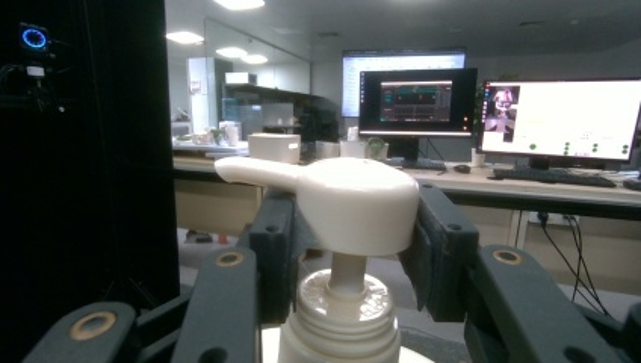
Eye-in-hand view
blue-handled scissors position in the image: No blue-handled scissors visible.
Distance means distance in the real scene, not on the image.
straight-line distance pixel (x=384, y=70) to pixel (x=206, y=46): 2.92m.
